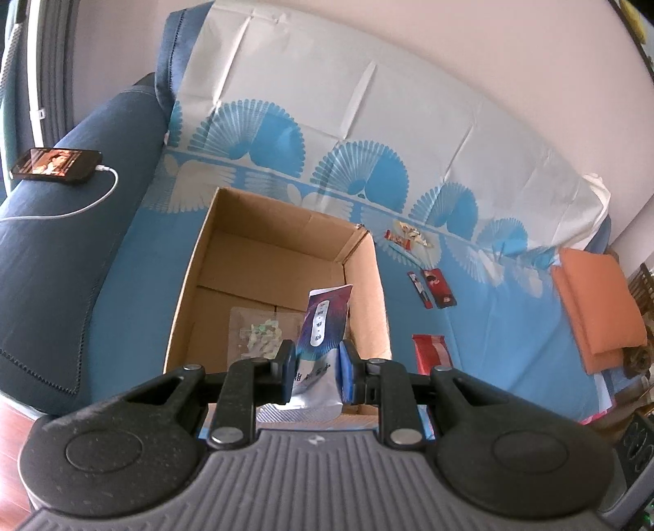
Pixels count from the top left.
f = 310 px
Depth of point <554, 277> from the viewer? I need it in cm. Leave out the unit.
105.9
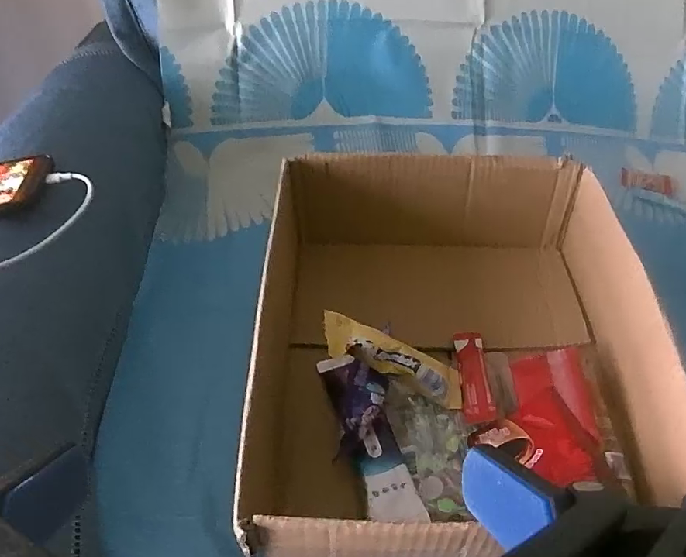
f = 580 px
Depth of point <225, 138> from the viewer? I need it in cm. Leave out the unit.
70.0
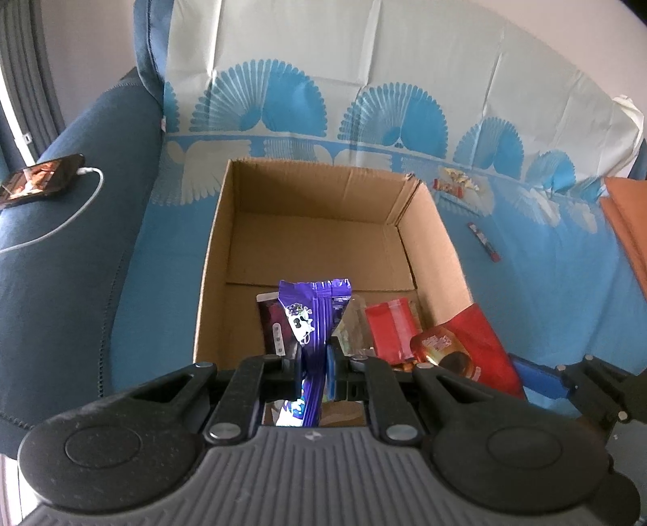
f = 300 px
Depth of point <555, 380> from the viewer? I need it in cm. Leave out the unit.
13.6
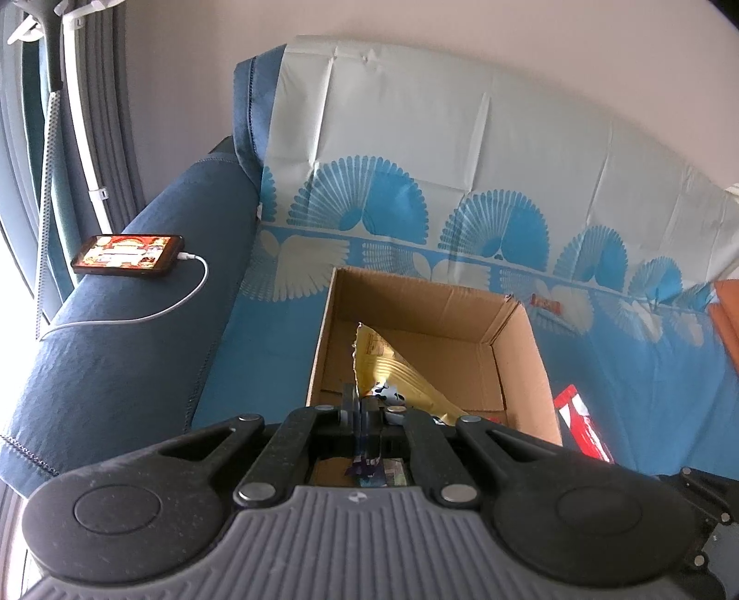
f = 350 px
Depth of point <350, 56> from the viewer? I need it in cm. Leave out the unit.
51.9
